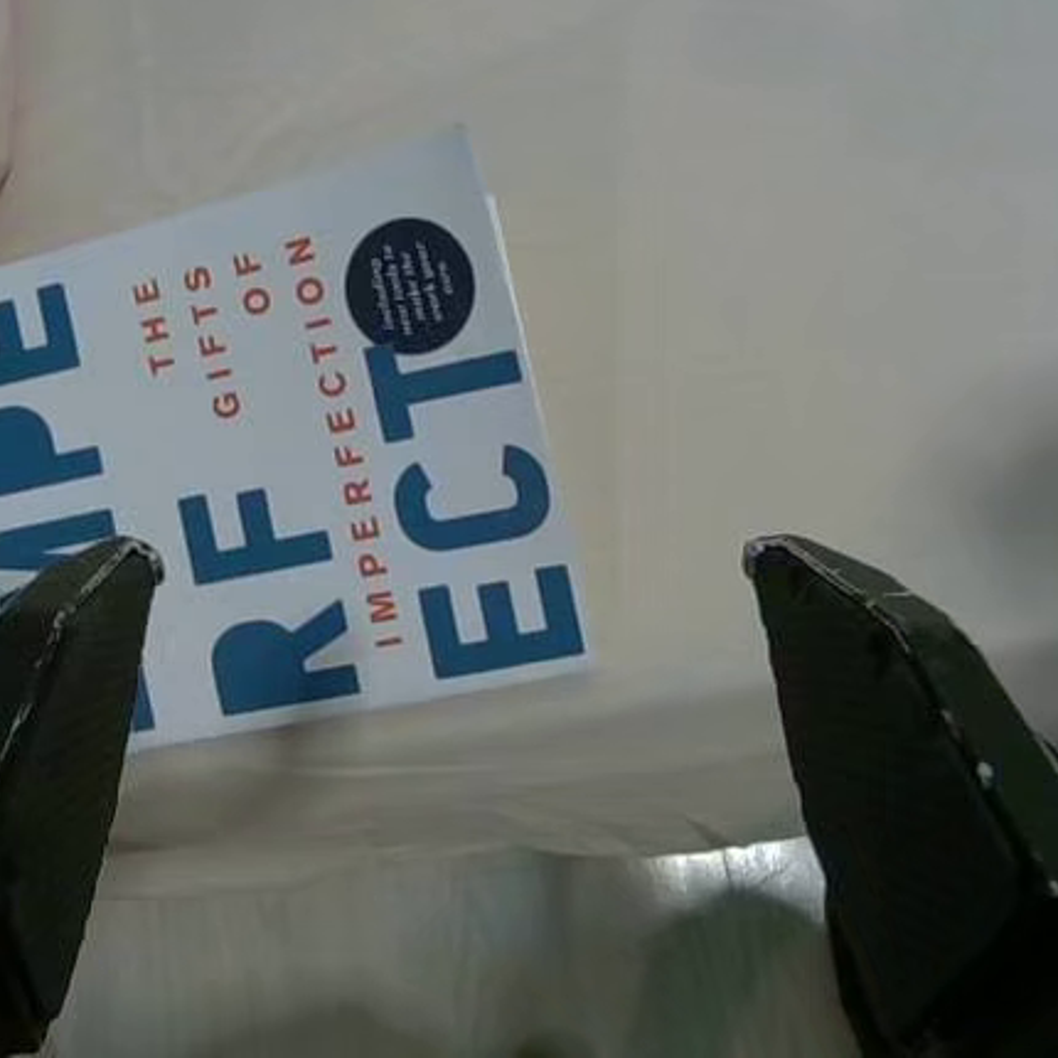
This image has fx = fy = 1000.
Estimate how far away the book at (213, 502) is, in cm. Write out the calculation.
Actual size ~ 14.3 cm
Opposite edges: (142, 230), (271, 725)
Size in pixels = sqrt((271 - 142)**2 + (725 - 230)**2) = 512 px
Distance from the camera = focal length * actual size / size in pixels = 1000 * 14.3 / 512 = 27.9 cm
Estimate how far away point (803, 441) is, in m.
0.282
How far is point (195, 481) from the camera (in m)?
0.279
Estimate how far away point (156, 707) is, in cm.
28.5
